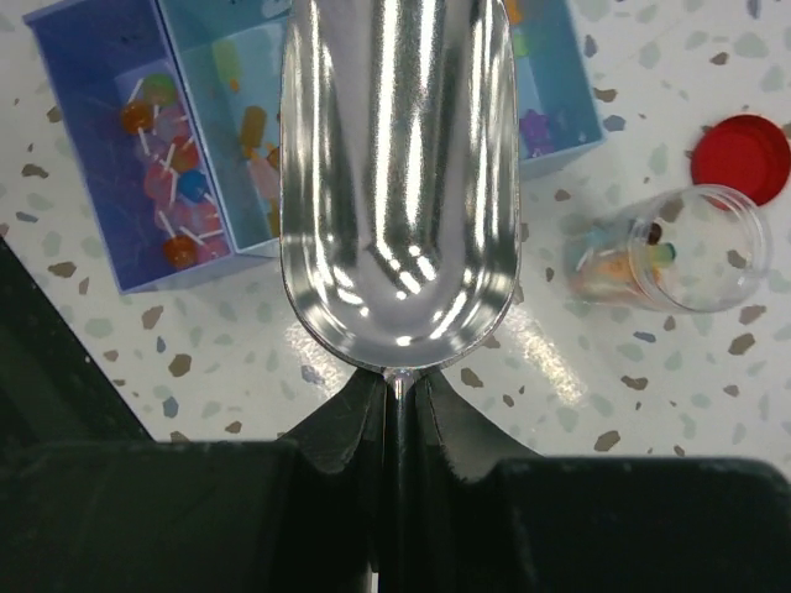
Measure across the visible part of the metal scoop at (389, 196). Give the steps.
Physical size ≈ 5.7 cm
Opposite edges: (283, 196), (517, 196)
Apparent size = 517 − 283 = 234 px
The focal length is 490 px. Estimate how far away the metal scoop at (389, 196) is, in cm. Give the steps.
Distance from the camera = focal length × physical size / apparent size = 490 × 5.7 / 234 = 11.9 cm
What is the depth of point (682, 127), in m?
0.343
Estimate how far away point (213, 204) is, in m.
0.337
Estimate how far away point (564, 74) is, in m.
0.313
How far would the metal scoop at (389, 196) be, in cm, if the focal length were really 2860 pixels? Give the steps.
Distance from the camera = focal length × physical size / apparent size = 2860 × 5.7 / 234 = 69.7 cm
